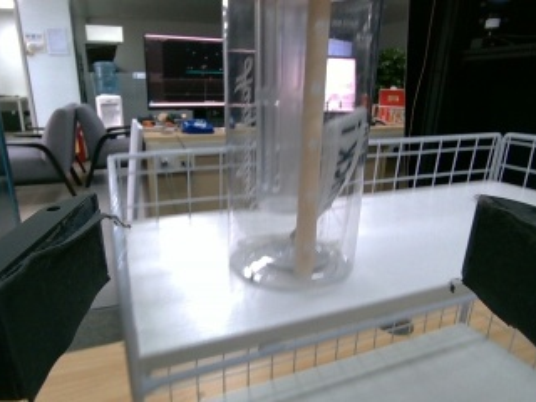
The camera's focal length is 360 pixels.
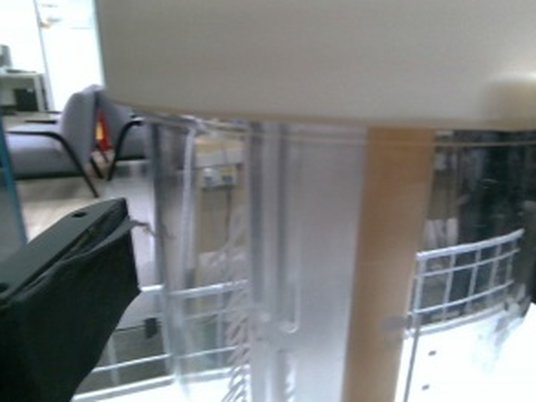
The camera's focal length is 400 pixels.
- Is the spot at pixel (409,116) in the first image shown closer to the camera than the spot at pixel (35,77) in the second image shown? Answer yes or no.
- Yes.
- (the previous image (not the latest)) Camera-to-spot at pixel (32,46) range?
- 4.00 m.
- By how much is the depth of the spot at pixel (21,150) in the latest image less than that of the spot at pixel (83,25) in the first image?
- 1.51 m.
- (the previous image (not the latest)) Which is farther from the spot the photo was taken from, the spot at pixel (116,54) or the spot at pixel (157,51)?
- The spot at pixel (116,54).
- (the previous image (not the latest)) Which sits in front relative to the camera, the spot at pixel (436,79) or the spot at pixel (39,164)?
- The spot at pixel (436,79).
